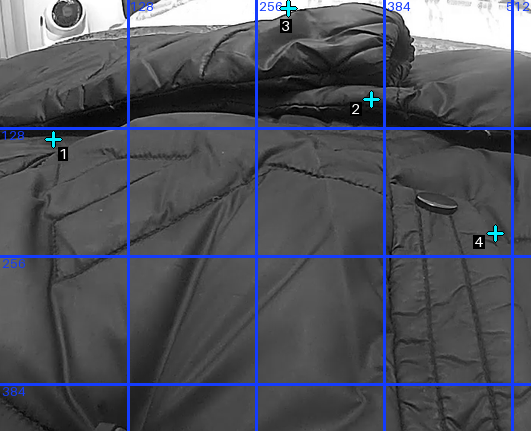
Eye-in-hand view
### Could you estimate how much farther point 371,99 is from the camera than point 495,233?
88 mm

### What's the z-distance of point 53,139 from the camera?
244 mm

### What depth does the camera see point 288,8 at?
1406 mm

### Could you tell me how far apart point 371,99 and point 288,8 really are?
1336 mm

